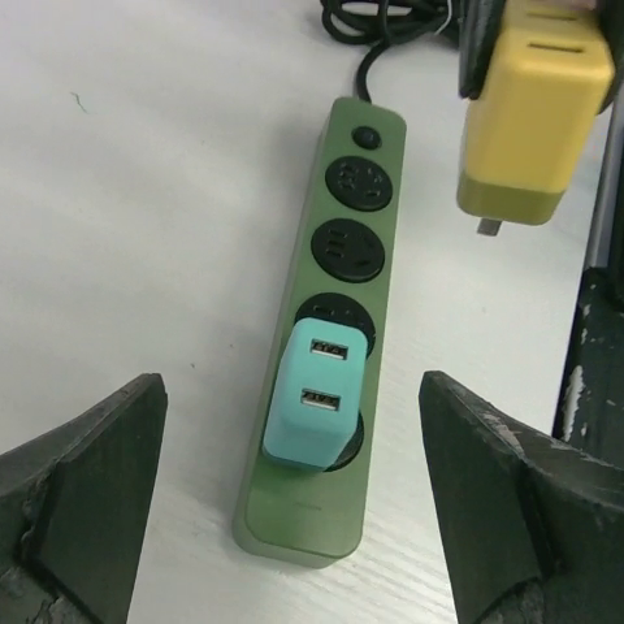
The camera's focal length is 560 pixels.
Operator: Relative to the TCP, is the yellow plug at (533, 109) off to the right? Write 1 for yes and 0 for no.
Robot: 1
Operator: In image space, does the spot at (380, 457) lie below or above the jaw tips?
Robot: below
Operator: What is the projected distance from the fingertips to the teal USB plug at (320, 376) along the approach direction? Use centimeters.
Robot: 1.9 cm
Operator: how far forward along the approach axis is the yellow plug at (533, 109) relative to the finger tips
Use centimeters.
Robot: 3.8 cm
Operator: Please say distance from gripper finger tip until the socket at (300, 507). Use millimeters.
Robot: 77 mm
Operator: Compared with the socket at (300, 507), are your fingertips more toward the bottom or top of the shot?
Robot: top
